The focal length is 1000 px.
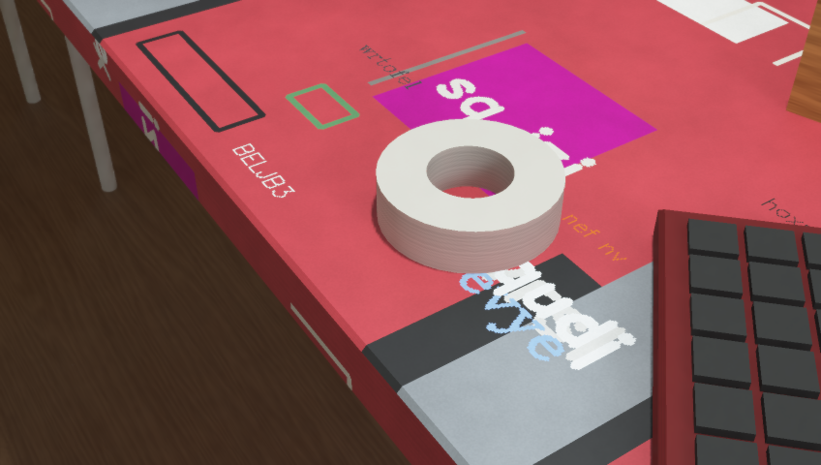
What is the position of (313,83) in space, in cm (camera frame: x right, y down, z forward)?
(-4.3, -6.6, 44.3)

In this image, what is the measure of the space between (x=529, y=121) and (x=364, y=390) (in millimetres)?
148

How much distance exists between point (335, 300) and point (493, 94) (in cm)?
14.4

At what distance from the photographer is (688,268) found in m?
0.328

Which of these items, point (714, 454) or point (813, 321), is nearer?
point (714, 454)

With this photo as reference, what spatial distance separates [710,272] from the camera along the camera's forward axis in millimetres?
322

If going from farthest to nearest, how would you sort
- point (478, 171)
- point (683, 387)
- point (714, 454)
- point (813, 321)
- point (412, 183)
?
point (478, 171) > point (412, 183) > point (813, 321) > point (683, 387) > point (714, 454)

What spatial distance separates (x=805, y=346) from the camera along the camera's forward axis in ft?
0.981

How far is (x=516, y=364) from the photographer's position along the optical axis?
314 millimetres

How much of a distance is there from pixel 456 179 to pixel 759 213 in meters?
0.114

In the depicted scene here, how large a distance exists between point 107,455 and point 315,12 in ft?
3.492

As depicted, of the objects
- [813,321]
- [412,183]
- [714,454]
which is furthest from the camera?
[412,183]

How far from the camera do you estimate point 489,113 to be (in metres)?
0.425

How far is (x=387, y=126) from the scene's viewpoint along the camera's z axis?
16.42 inches

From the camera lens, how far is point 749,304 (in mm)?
315

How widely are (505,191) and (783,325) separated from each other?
0.336 feet

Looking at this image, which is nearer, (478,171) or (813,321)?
(813,321)

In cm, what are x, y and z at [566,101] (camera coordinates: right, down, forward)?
(6.8, -5.7, 43.2)

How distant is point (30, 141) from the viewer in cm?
198.4

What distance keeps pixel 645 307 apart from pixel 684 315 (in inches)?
0.94

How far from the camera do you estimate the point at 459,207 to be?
34.5cm

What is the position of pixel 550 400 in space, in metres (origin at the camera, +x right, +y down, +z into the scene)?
(0.042, 0.051, 0.303)

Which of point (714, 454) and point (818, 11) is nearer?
point (714, 454)
